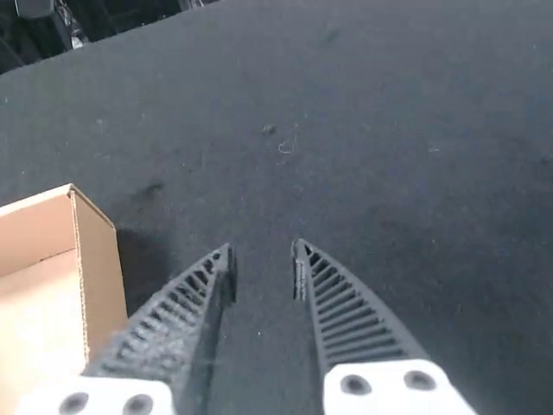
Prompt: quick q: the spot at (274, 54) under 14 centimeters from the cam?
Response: No.

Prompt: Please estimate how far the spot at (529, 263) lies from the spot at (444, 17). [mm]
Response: Around 200 millimeters, point to point.

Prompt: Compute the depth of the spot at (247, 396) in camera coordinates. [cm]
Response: Roughly 19 centimeters.

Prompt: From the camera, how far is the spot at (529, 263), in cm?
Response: 20 centimeters.

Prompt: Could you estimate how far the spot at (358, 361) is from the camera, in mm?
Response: The depth is 86 millimeters.

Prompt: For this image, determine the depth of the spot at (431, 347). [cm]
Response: It's about 19 centimeters away.

